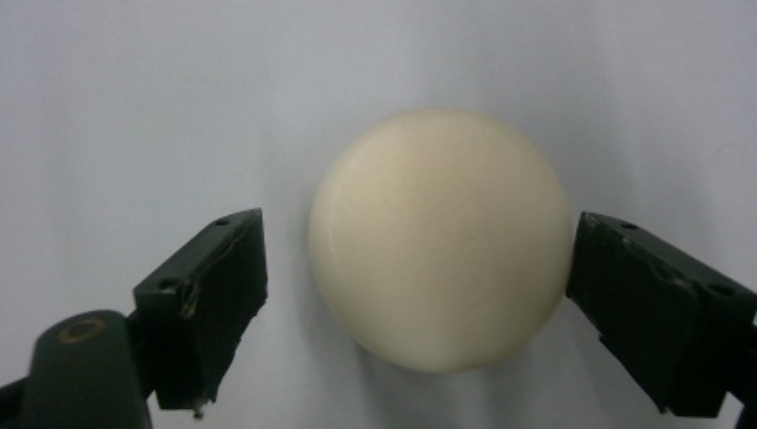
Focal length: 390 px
| the round cream soap bar - width (metres) | 0.061 |
